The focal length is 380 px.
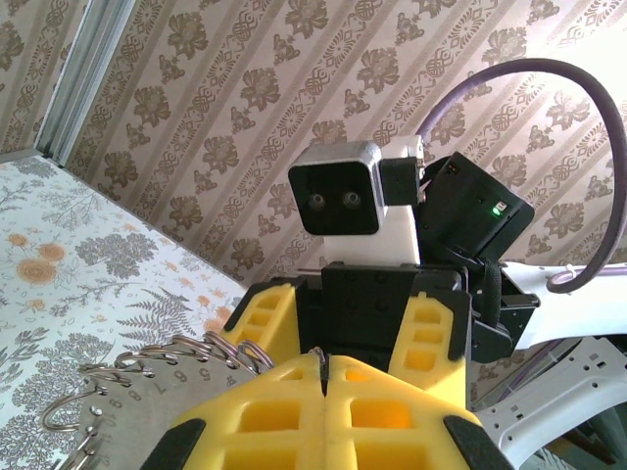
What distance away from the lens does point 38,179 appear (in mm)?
579

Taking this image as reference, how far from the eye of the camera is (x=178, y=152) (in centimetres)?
68.5

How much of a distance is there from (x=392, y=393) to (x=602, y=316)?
0.345 metres

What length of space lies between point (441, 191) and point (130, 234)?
0.527m

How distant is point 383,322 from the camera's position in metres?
0.194

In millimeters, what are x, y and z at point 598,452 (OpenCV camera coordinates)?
(906, 700, 1220)

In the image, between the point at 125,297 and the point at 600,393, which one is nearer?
the point at 600,393

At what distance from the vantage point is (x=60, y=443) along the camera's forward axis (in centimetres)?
33.7

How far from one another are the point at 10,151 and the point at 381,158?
0.700 metres

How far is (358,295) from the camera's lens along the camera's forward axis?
0.196 meters

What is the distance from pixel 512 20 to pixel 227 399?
687 millimetres

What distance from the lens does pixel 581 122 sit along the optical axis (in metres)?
0.616

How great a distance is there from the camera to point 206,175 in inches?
27.44

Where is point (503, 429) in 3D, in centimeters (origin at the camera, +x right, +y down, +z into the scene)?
(21.9, 22.8, 44.4)

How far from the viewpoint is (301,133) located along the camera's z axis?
0.655m

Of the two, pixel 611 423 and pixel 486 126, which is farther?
pixel 611 423

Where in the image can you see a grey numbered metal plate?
[127, 411]

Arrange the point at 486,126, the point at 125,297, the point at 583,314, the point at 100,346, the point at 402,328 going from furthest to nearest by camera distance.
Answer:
the point at 486,126 > the point at 125,297 > the point at 100,346 > the point at 583,314 > the point at 402,328
